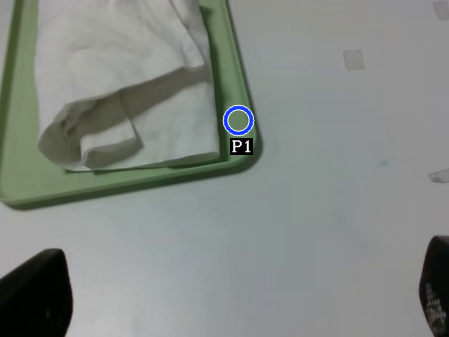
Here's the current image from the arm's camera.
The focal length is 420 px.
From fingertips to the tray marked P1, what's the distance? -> 328mm
